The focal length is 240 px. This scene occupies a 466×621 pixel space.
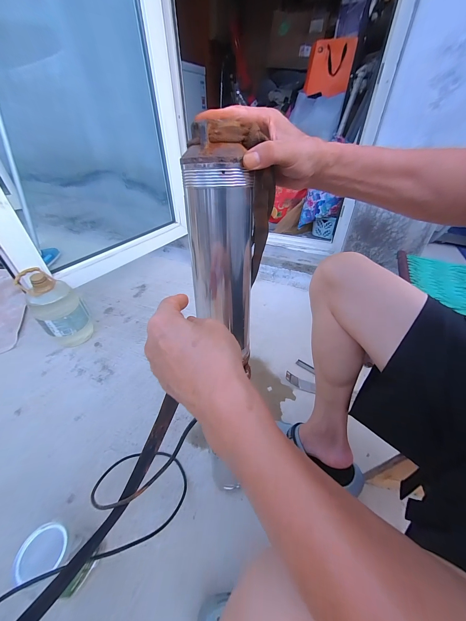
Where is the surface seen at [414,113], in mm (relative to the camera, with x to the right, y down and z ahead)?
(565, -615, 740)

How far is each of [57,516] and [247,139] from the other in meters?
0.83

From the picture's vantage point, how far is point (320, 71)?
1.44 meters

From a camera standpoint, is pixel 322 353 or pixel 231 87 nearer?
pixel 322 353

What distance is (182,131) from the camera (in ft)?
3.78

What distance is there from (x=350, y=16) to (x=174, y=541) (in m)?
2.94

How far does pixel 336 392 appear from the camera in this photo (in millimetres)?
486

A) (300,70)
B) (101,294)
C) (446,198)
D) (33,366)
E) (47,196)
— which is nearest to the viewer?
(446,198)

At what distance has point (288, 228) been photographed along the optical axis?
1.31m

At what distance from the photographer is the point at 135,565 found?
50.4cm

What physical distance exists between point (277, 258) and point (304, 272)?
0.15 m

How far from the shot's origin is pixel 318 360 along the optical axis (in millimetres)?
472

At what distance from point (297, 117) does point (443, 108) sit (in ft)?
2.77

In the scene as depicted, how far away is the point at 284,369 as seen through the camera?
831 mm

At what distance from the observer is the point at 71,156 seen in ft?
4.28

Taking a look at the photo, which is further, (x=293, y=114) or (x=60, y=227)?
(x=60, y=227)

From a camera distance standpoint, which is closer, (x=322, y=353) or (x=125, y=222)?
(x=322, y=353)

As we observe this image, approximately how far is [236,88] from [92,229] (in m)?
1.89

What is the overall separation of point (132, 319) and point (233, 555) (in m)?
0.84

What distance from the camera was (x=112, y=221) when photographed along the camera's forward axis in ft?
4.84

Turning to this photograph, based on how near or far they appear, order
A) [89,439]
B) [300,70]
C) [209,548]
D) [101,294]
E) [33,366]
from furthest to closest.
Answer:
[300,70] → [101,294] → [33,366] → [89,439] → [209,548]

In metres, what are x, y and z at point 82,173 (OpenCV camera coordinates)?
(-0.857, -0.781, 1.354)

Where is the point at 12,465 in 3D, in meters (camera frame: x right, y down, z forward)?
(-0.585, 0.413, 0.631)
